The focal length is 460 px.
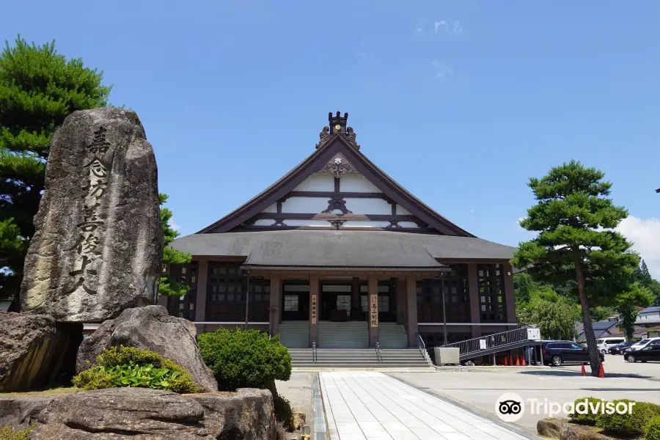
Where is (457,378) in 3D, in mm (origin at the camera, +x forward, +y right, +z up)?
(14547, 4019, -4963)

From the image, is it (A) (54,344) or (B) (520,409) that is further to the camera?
(B) (520,409)

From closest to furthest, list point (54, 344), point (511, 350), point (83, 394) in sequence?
1. point (83, 394)
2. point (54, 344)
3. point (511, 350)

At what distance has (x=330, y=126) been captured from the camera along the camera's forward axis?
25.1 meters

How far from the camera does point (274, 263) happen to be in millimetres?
18625

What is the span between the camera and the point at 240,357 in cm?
589

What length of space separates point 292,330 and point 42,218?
49.3ft

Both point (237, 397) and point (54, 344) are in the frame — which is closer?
point (237, 397)

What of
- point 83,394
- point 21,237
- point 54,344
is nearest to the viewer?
point 83,394

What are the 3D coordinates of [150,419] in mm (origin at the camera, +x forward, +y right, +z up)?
(3607, -1396, -1556)

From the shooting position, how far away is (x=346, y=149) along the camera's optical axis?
2348 centimetres

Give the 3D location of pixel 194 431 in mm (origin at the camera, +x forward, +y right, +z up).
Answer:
(3744, -1094, -1710)

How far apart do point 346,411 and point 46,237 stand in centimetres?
544

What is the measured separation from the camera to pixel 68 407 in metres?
3.66

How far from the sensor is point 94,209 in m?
6.54

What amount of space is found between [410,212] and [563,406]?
1551 cm

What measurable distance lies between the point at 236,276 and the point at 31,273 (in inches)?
588

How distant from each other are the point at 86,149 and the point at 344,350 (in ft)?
44.9

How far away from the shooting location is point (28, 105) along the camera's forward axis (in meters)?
8.12

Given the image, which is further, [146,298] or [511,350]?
[511,350]

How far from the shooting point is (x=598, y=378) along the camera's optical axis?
14.7 m

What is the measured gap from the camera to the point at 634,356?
26.1 meters

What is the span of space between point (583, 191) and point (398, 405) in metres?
11.6
